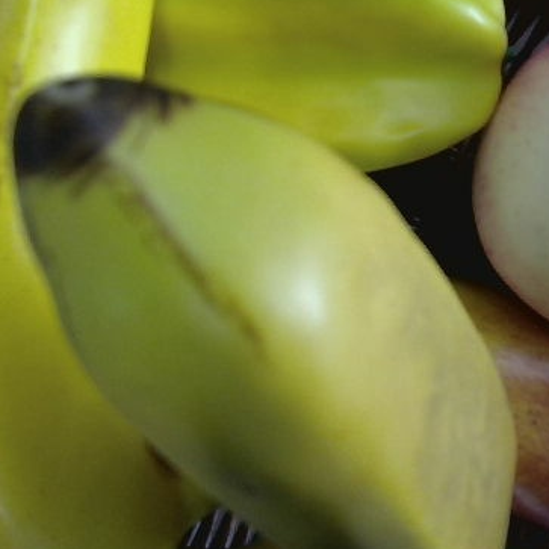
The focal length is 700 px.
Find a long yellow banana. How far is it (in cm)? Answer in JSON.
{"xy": [251, 298], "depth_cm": 8.7}
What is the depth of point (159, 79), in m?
0.161
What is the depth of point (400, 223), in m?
0.111
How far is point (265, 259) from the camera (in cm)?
8.8
